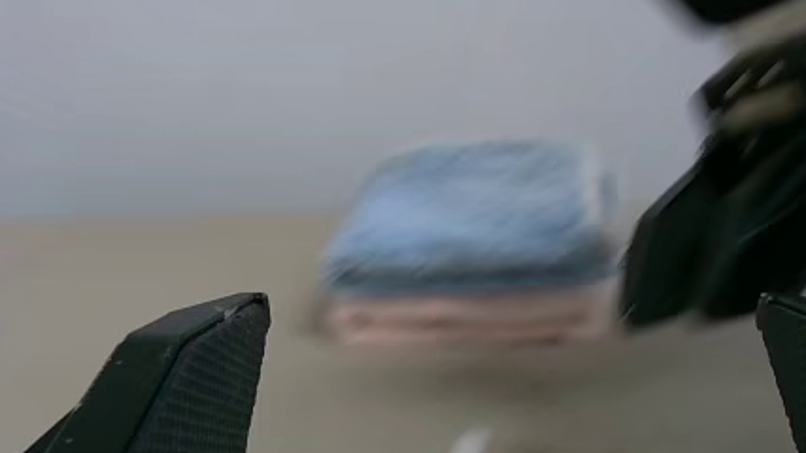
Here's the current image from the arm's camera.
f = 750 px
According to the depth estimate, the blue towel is 14.9 inches from the camera.
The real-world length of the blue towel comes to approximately 5.5 inches.
